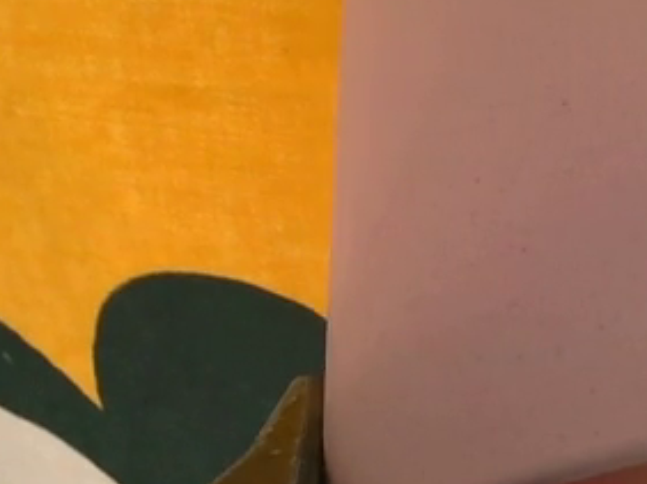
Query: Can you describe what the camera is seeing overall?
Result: This is a close-up view split between two areas. On the left is a flat surface with a yellow-orange background, dark green rounded shapes and a bit of off-white, and a brownish pointed piece shows at the bottom. On the right, a smooth, dusty pink object fills the view from top to nearly the bottom.
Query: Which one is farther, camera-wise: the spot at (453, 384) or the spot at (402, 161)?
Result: the spot at (402, 161)
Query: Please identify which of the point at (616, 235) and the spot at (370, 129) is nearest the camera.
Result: the point at (616, 235)
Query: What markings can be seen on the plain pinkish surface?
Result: A few tiny dark specks
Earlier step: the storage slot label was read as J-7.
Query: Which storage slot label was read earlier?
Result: The storage slot label was read as J-7.
